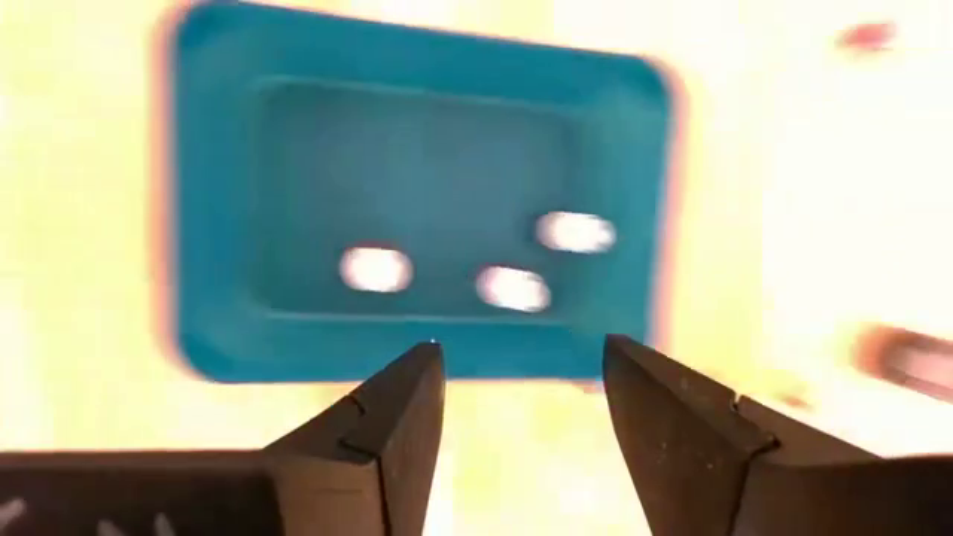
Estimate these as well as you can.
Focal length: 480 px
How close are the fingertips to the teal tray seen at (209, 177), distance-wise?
Approximately 174 mm.
